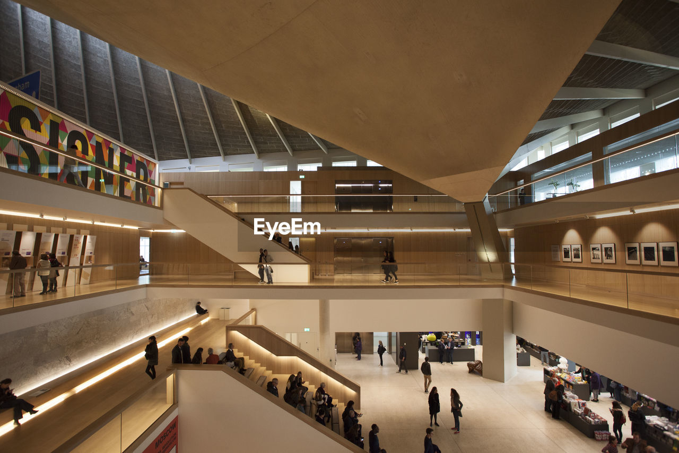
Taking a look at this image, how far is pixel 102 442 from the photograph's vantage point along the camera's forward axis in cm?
598

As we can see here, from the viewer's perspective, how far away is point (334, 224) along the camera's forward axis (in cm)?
1705

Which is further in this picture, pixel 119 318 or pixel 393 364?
pixel 393 364

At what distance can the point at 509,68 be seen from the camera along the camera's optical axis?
11.8 ft

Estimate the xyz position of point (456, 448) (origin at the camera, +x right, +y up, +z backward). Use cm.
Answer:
(324, -611, -956)

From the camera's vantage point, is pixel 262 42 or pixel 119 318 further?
pixel 119 318

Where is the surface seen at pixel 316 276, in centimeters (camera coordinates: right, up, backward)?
(-84, -187, -1288)

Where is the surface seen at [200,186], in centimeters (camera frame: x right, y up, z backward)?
(-797, 231, -1986)

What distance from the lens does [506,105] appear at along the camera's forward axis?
4.18 metres

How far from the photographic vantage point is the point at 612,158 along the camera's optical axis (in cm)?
951

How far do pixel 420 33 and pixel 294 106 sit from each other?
191 cm

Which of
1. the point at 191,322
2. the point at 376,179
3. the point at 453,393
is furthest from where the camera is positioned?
the point at 376,179

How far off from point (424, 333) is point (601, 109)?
46.1 feet

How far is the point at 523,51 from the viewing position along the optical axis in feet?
11.0

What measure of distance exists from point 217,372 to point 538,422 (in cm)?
980

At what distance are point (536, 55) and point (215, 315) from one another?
17.3 m

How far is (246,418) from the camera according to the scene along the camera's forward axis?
361 inches

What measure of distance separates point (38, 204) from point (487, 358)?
15.6 m

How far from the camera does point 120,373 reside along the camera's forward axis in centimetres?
995

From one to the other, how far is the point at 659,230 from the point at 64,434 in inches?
599

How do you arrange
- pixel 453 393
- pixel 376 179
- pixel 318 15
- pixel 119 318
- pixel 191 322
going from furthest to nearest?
pixel 376 179
pixel 191 322
pixel 119 318
pixel 453 393
pixel 318 15

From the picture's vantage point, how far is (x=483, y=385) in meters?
13.7

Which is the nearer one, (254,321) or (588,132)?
(254,321)
